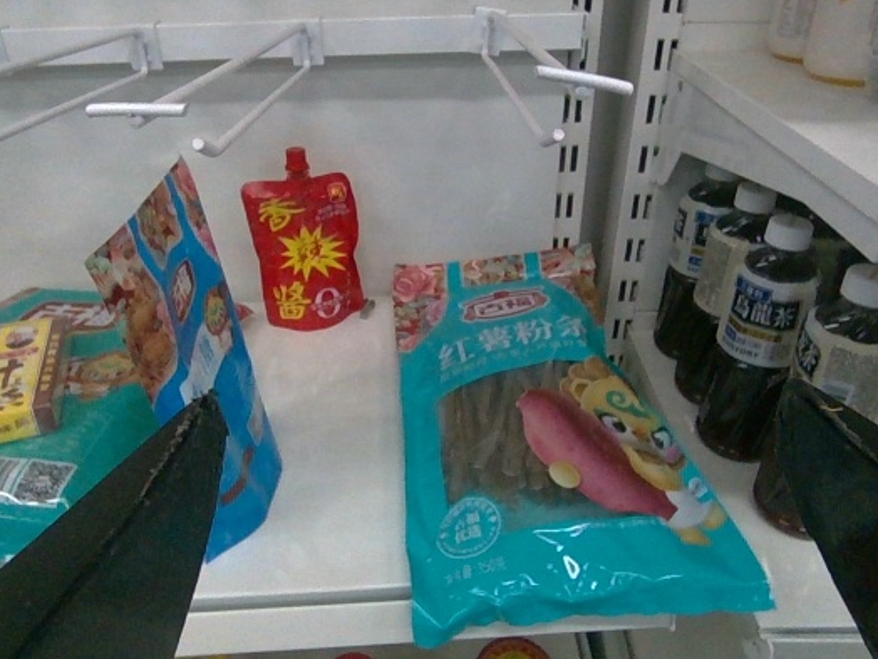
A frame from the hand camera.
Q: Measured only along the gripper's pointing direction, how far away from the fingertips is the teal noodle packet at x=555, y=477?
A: 224 mm from the fingertips.
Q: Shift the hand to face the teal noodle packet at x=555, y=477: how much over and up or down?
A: Translate 69 mm right and 256 mm down.
